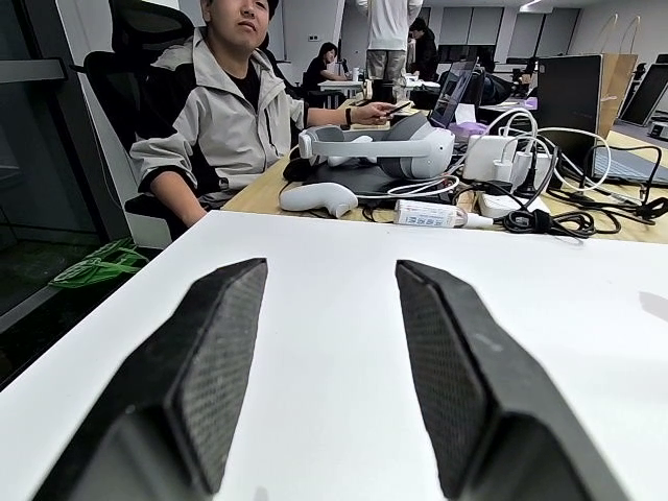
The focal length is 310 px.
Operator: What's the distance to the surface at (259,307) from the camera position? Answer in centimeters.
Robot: roughly 9.2 cm
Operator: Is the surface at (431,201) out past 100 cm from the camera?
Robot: no
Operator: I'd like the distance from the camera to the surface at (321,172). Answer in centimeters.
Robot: roughly 68.3 cm
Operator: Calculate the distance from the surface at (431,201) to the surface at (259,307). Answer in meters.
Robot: roughly 0.504 m
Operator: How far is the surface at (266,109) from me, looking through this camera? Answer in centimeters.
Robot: roughly 96.9 cm
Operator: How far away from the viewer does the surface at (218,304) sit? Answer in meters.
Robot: roughly 0.067 m
